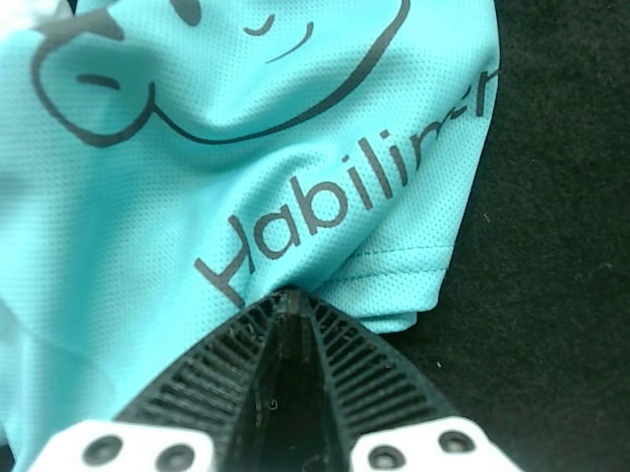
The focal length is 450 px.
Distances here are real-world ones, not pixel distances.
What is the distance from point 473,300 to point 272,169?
0.074m

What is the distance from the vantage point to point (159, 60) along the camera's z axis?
4.90 inches

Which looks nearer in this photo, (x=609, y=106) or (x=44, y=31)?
(x=44, y=31)

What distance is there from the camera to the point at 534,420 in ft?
0.431

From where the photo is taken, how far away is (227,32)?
138mm

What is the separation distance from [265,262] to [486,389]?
0.252ft

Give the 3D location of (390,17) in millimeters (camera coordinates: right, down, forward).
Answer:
(24, -64, 134)

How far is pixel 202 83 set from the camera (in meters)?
0.131

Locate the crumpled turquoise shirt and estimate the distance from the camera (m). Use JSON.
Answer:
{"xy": [246, 148], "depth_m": 0.136}

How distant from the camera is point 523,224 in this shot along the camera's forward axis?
0.453ft

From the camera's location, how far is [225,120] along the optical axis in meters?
0.131

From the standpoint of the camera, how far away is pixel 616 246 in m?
0.133

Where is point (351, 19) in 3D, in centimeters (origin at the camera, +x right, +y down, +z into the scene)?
(1.3, -6.5, 13.8)

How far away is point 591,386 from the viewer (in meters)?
0.130

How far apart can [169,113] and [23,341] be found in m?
0.073

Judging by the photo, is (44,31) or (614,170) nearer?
(44,31)

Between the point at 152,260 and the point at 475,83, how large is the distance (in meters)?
0.110
